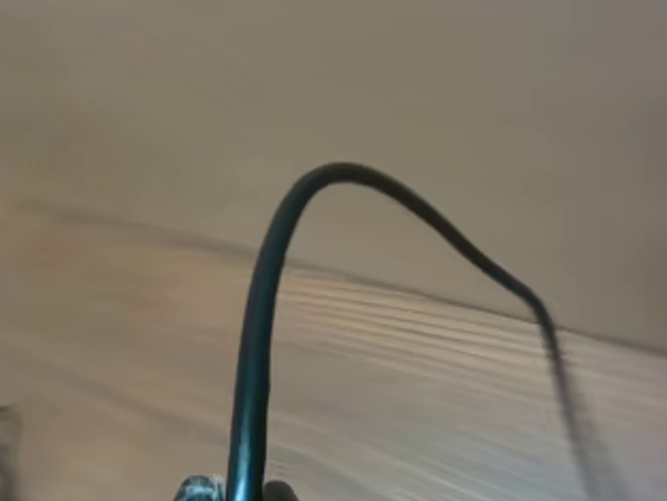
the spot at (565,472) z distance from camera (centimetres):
46.0
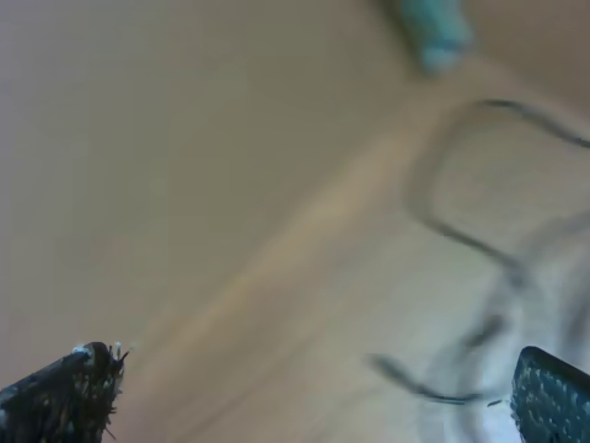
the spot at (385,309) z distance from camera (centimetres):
41.4
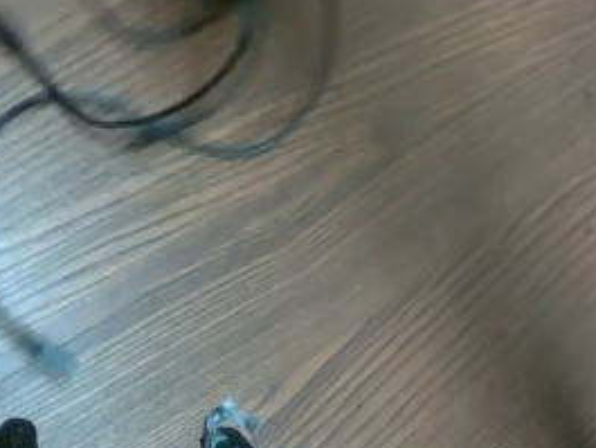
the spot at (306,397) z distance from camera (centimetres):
48.6
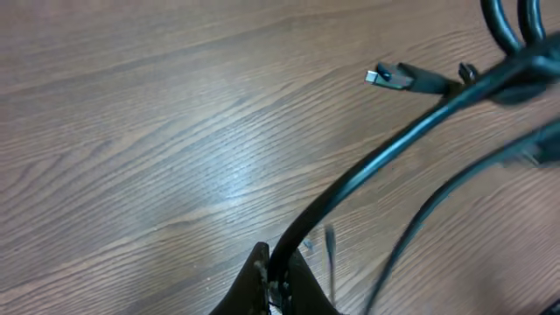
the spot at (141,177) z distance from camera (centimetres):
34.9
